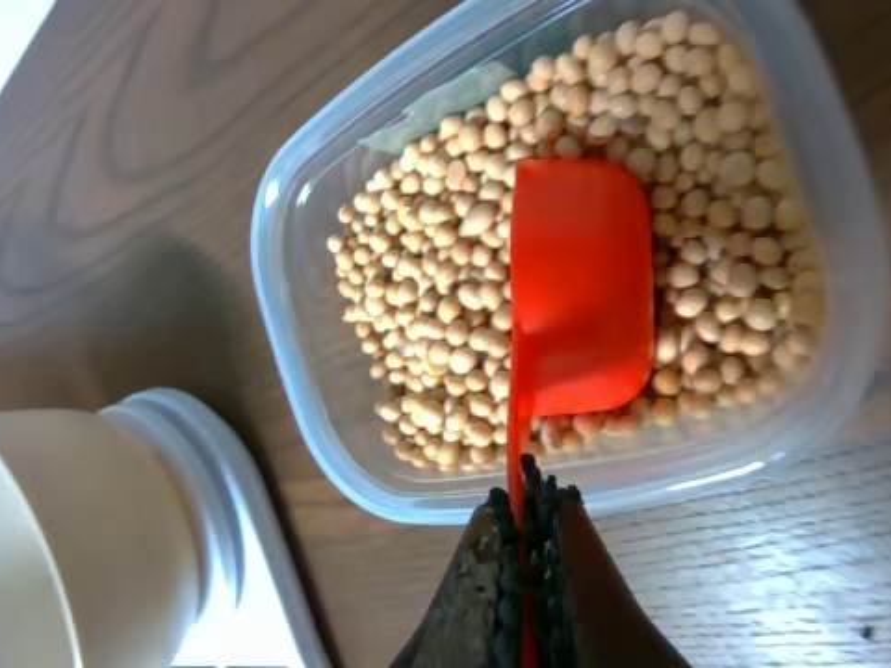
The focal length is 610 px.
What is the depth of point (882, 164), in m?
0.158
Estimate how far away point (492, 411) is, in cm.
16.7
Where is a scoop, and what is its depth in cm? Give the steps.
Location: (581, 268)
Endpoints: (512, 344), (652, 346)
Size in pixels = sqrt((652 - 512)^2 + (346 - 344)^2) = 140 px
True size: about 3.1 cm
Distance = focal length * true size / size in pixels = 610 * 3.1 / 140 = 13.5 cm
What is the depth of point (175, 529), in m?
0.280
